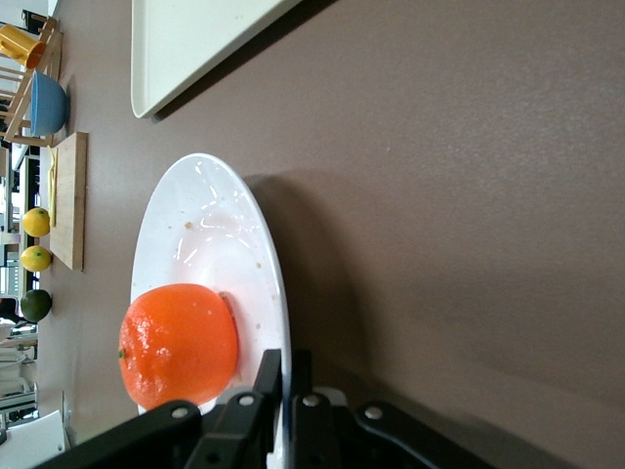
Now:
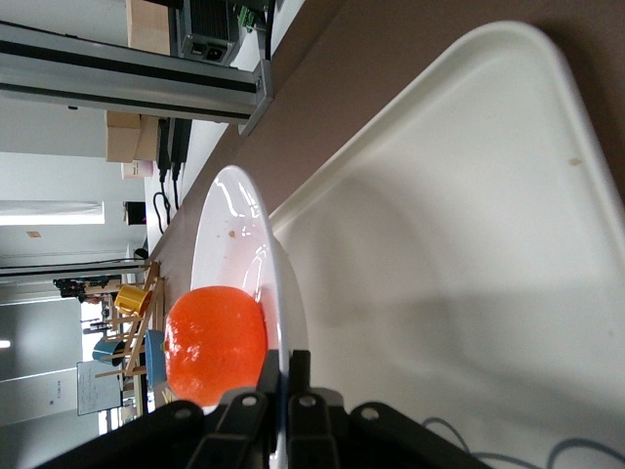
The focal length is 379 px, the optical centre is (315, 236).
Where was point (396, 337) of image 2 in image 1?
out of view
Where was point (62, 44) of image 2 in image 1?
out of view
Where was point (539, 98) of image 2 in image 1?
out of view
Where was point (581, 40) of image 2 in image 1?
out of view
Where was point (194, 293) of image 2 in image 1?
moved
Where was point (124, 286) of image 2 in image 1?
[9, 26]
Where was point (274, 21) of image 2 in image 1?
out of view
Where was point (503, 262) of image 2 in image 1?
out of view
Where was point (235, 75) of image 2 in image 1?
out of view
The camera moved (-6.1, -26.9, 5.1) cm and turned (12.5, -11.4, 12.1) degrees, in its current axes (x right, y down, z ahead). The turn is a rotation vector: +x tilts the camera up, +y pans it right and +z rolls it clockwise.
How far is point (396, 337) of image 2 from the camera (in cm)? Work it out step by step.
Same point in image 1: out of view, so can't triangulate
Depth by eye ≈ 21.0 cm
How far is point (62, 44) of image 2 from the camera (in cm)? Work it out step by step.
Same point in image 1: out of view, so can't triangulate
Depth by eye ≈ 27.1 cm
